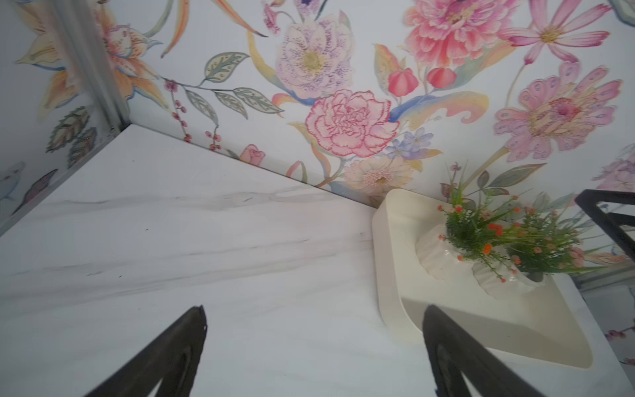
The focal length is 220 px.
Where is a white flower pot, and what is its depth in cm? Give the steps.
Position in the image: (437, 255)
Opposite edges: (425, 269), (453, 247)
Size in the image = sqrt((453 - 425)**2 + (269 - 247)**2) = 36 px
Real size ~ 7.0 cm
Distance from the camera = focal length * real size / size in the image = 220 * 7.0 / 36 = 42.8 cm
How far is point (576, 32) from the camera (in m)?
0.265
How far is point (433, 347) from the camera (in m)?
0.088
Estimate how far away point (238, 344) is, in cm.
29.4
